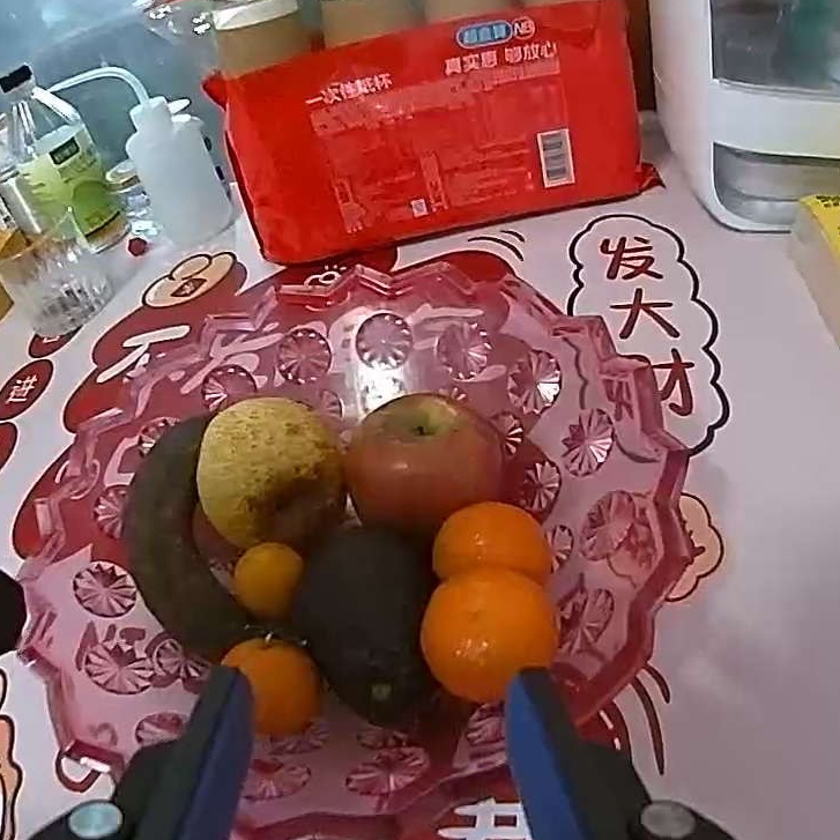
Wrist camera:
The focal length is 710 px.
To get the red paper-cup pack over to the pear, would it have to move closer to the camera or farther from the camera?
closer
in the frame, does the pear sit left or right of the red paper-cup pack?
left
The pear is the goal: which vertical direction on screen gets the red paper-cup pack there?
down
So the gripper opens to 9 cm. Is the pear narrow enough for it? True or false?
True.
